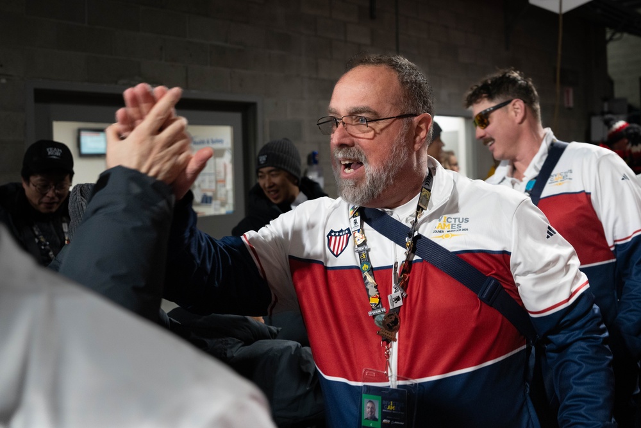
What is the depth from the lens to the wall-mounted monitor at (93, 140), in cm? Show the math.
Edge pixels: (77, 142), (106, 142)
Physical span parallel to the image plane ≈ 24.4 cm
Span in the image = 106 − 77 = 29 px
Focal length ≈ 550 px
Distance from the camera = focal length × physical span / span in the image = 550 × 24.4 / 29 = 462.8 cm
